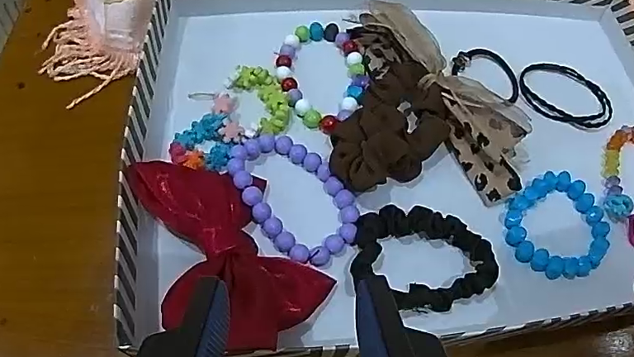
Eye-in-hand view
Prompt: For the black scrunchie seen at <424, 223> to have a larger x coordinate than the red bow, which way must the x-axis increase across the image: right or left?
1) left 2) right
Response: 2) right

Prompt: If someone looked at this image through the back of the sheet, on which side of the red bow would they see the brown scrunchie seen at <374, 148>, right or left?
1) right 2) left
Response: 2) left

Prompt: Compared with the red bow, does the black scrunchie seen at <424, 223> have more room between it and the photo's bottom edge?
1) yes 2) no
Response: 1) yes

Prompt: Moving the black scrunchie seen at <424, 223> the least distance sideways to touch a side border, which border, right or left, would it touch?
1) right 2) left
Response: 1) right

